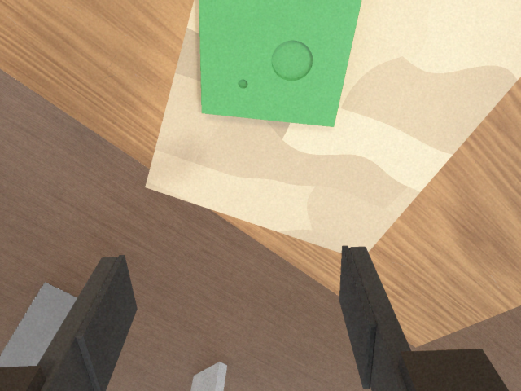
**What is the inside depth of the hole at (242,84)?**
4 mm

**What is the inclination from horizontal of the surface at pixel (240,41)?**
0°

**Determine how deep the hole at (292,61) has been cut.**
4 mm

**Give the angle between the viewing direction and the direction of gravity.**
40°

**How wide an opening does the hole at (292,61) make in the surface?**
31 mm

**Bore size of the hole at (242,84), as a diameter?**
8 mm

